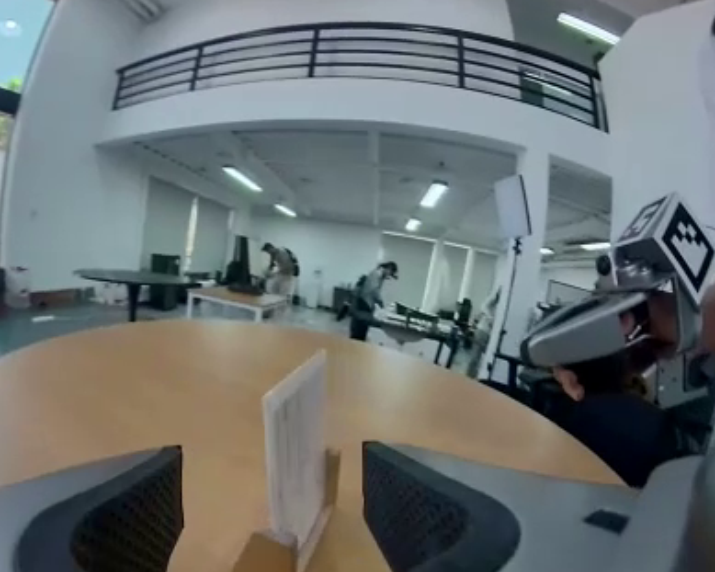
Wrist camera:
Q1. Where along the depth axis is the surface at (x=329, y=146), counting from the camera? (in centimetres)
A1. 341.4 cm

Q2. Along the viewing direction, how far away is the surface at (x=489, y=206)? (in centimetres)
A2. 452.6 cm

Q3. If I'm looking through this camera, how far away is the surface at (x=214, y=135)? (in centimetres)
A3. 292.4 cm

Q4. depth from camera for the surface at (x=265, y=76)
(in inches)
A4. 99.9 in

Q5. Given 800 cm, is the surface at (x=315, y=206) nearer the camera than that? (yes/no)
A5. yes

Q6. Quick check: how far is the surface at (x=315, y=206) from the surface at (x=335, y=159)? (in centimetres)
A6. 140.1 cm

